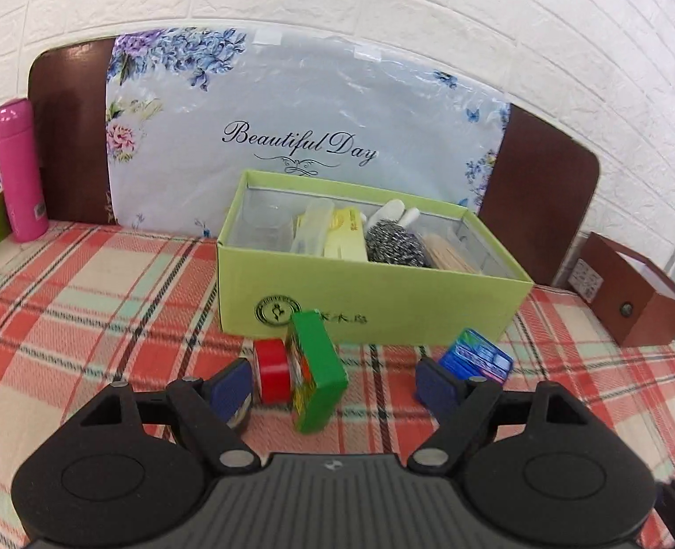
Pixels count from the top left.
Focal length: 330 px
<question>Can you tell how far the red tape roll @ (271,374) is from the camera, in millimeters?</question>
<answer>The camera is 200 millimeters from the red tape roll @ (271,374).</answer>
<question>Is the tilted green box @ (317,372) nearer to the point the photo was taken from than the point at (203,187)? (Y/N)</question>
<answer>Y</answer>
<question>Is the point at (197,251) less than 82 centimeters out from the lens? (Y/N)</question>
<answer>Y</answer>
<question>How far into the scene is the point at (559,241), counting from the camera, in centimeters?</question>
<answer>Estimated at 44.1 centimeters.</answer>
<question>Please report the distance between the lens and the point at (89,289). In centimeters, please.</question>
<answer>Looks like 26.1 centimeters.</answer>
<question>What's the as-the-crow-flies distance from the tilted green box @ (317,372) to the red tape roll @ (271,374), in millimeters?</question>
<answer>Around 39 millimeters, point to point.</answer>
